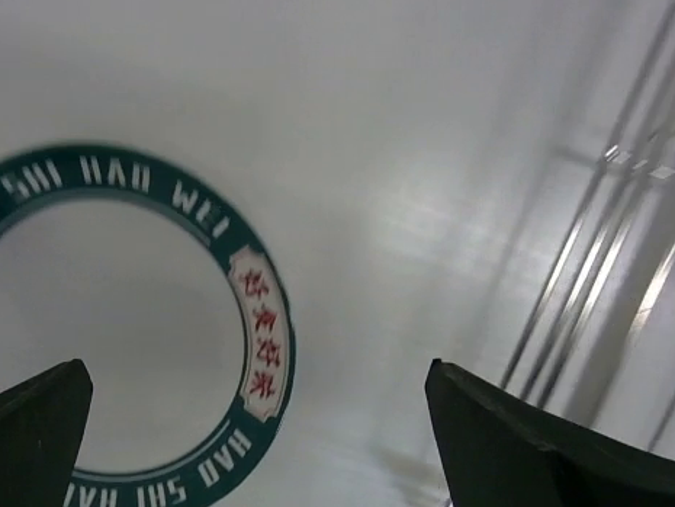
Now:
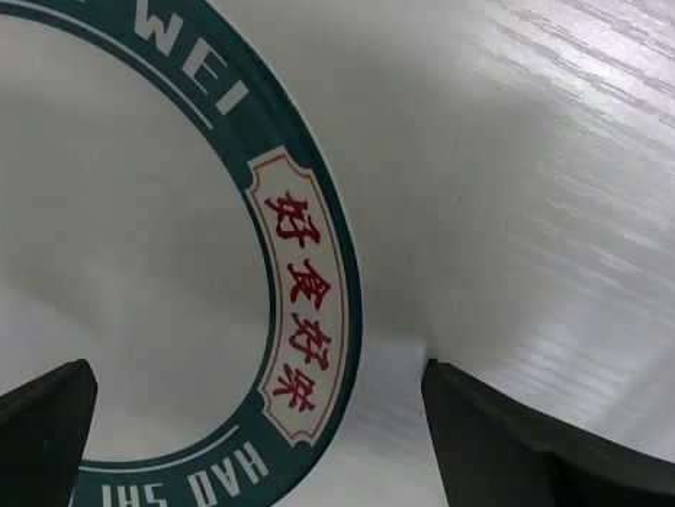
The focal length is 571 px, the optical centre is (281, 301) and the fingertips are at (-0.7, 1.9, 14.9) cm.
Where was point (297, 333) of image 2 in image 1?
[260, 349]
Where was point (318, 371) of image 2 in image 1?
[274, 368]
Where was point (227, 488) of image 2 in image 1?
[225, 466]
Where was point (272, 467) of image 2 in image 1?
[253, 440]
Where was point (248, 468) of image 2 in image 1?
[238, 447]
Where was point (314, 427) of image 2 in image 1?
[275, 405]
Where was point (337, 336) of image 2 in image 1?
[283, 343]
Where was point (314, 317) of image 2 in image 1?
[269, 336]
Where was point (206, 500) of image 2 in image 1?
[212, 479]
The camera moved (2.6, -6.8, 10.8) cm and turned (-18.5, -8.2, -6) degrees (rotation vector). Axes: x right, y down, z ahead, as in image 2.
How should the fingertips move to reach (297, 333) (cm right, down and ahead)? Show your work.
In image 1: (260, 349)
Lens distortion: small
With the camera's turn undone = (260, 349) rotated by (18.5, 8.2, 6) degrees = (348, 164)
Parallax in y = 164 - 333 = -169 px
Pixels from centre = 164 - 301 = -137 px
Depth = (focal length * move down - pixels from centre * move ahead) / parallax = (571 * (-6.8) - (-137) * 10.8) / (-169) = (-3882.8 - (-1479.6)) / (-169) = -2403.2 / (-169) = 14.2 cm
Right of the camera = (x - centre x) * depth / focal length = (297 - 281) * 14.2 / 571 = 0.4 cm
Down from the camera = (y - centre y) * depth / focal length = (333 - 301) * 14.2 / 571 = 0.8 cm
From the fingertips = (right, down, depth) - fingertips = (0.4, 0.8, 14.2) - (-0.7, 1.9, 14.9) = (1.1, -1.1, -0.7) cm
Between the fingers? maybe
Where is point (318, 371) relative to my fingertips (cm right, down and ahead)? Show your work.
In image 1: (274, 368)
Lens distortion: small
With the camera's turn undone = (274, 368) rotated by (18.5, 8.2, 6) degrees = (360, 185)
Parallax in y = 185 - 371 = -186 px
Pixels from centre = 185 - 301 = -116 px
Depth = (focal length * move down - pixels from centre * move ahead) / parallax = (571 * (-6.8) - (-116) * 10.8) / (-186) = (-3882.8 - (-1252.8)) / (-186) = -2630 / (-186) = 14.1 cm
Right of the camera = (x - centre x) * depth / focal length = (318 - 281) * 14.1 / 571 = 0.9 cm
Down from the camera = (y - centre y) * depth / focal length = (371 - 301) * 14.1 / 571 = 1.7 cm
From the fingertips = (right, down, depth) - fingertips = (0.9, 1.7, 14.1) - (-0.7, 1.9, 14.9) = (1.6, -0.2, -0.8) cm
Between the fingers? yes
